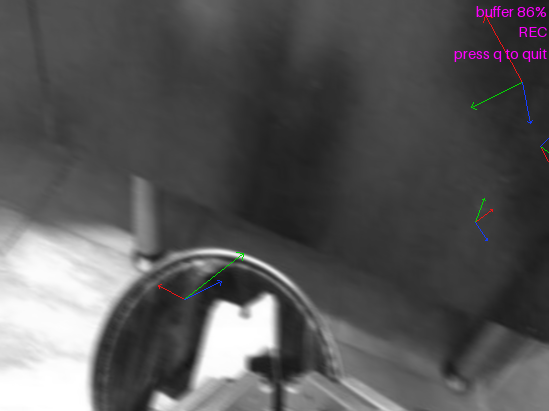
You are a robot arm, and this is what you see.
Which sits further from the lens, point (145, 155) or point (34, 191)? Point (34, 191).
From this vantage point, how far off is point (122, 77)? 534 millimetres.
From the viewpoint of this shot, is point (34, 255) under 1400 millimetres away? Yes.
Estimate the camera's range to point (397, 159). 506 millimetres.
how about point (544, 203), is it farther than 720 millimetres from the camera No.
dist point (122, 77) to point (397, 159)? 362 millimetres.
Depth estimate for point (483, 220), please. 519 millimetres.
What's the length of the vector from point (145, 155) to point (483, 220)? 460 millimetres.
